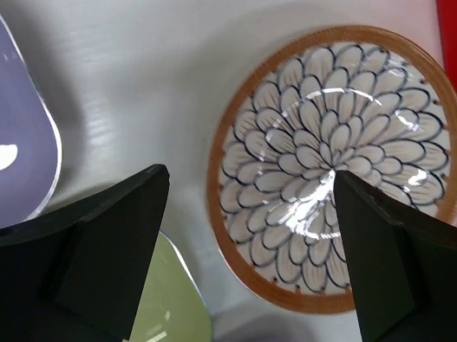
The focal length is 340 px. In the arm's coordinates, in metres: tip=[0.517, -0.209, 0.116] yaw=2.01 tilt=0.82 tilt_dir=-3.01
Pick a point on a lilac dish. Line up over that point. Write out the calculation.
Lilac dish: pixel (22, 138)
Spot straight below the gripper: (221, 153)
Offset right in the picture: about -0.114 m
Offset up in the picture: about 0.009 m
Picture right, in the arm's axes = (cos(yaw), sin(yaw)) = (cos(2.01), sin(2.01)) = (-0.425, 0.905)
Picture up, in the arm's axes = (-sin(yaw), cos(yaw)) = (-0.905, -0.425)
Move = offset right * picture right + offset up * picture up = -0.114 * (-0.425, 0.905) + 0.009 * (-0.905, -0.425) = (0.040, -0.107) m
Target = tip + move = (0.517, -0.209) + (0.040, -0.107) = (0.557, -0.316) m
Length of the move = sqrt(0.040^2 + (-0.107)^2) = 0.114 m
Lined up to begin with (within 0.02 m)? 0.114 >= 0.02, so no
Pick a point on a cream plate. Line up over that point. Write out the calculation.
Cream plate: pixel (352, 99)
Spot straight below the gripper: (221, 153)
Offset right in the picture: about 0.107 m
Offset up in the picture: about 0.033 m
Picture right, in the arm's axes = (cos(yaw), sin(yaw)) = (cos(2.01), sin(2.01)) = (-0.425, 0.905)
Picture up, in the arm's axes = (-sin(yaw), cos(yaw)) = (-0.905, -0.425)
Move = offset right * picture right + offset up * picture up = 0.107 * (-0.425, 0.905) + 0.033 * (-0.905, -0.425) = (-0.075, 0.083) m
Target = tip + move = (0.517, -0.209) + (-0.075, 0.083) = (0.442, -0.126) m
Length of the move = sqrt((-0.075)^2 + 0.083^2) = 0.112 m
Lined up to begin with (within 0.02 m)? 0.112 >= 0.02, so no
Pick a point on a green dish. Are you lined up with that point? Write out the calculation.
Green dish: pixel (173, 313)
Spot straight below the gripper: (221, 153)
Offset right in the picture: about -0.030 m
Offset up in the picture: about -0.121 m
Picture right, in the arm's axes = (cos(yaw), sin(yaw)) = (cos(2.01), sin(2.01)) = (-0.425, 0.905)
Picture up, in the arm's axes = (-sin(yaw), cos(yaw)) = (-0.905, -0.425)
Move = offset right * picture right + offset up * picture up = -0.030 * (-0.425, 0.905) + (-0.121) * (-0.905, -0.425) = (0.122, 0.024) m
Target = tip + move = (0.517, -0.209) + (0.122, 0.024) = (0.639, -0.185) m
Length of the move = sqrt(0.122^2 + 0.024^2) = 0.124 m
Lined up (within 0.02 m)? 0.124 >= 0.02, so no
